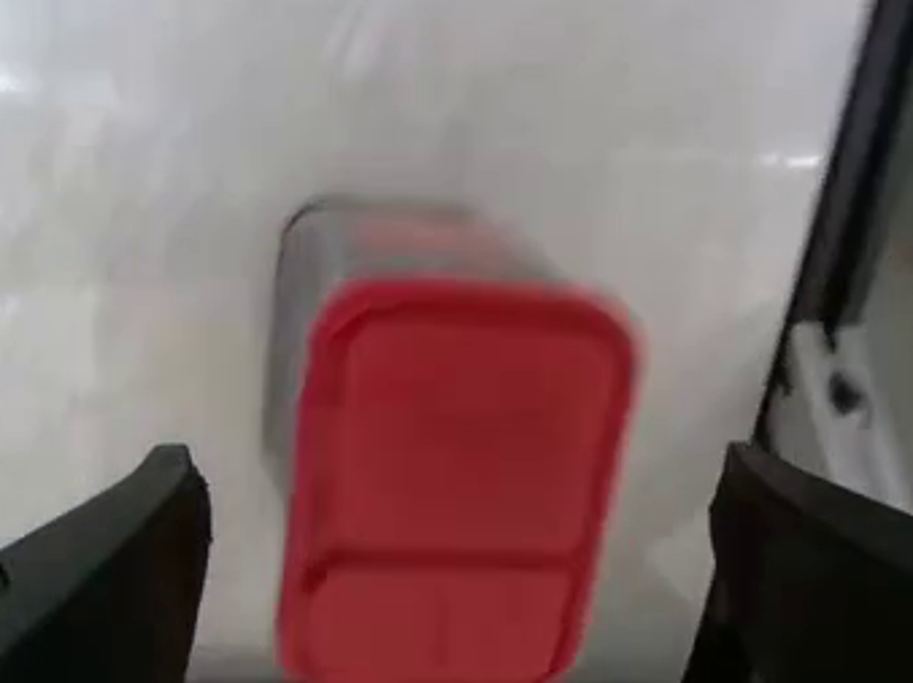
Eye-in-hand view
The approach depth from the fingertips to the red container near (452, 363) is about 1.7 centimetres.
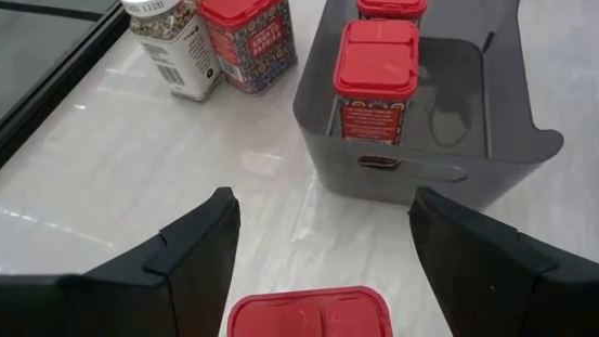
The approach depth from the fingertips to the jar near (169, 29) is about 20.7 centimetres.
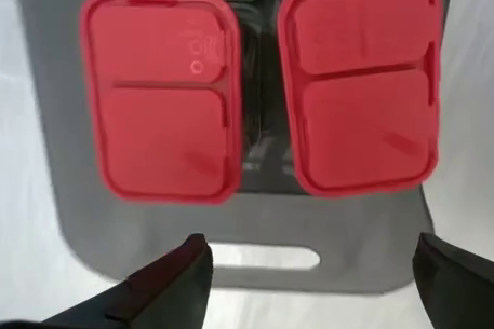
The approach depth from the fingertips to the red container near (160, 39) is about 0.6 centimetres.
